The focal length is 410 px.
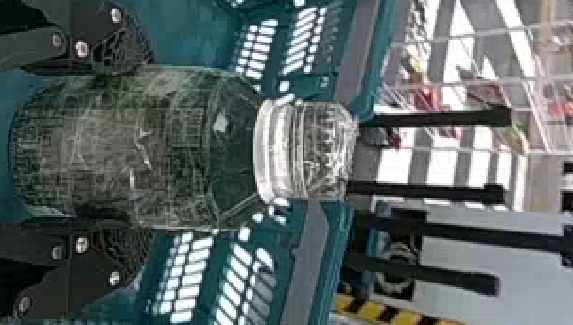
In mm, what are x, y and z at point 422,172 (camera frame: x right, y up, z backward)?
(1010, -75, -3021)

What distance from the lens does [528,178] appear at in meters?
5.457

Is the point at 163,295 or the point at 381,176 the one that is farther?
the point at 381,176

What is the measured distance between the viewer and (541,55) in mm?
5781

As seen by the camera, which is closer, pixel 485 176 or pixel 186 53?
pixel 186 53

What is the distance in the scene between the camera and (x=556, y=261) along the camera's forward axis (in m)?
1.720

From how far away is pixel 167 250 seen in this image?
499 mm

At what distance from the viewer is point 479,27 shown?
3.869 metres

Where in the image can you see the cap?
(309, 150)

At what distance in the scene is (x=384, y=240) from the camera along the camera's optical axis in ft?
7.367

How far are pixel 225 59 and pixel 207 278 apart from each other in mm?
297

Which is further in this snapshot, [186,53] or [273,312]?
[186,53]

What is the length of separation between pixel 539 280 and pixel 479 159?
2.485m

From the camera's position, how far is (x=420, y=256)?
6.883 feet

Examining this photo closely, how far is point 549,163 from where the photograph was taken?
253.78 inches

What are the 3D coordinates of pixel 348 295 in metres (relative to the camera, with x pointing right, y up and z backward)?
(0.340, -0.722, -2.252)

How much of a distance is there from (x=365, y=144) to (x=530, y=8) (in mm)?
4690

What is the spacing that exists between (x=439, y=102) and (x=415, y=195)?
0.586m
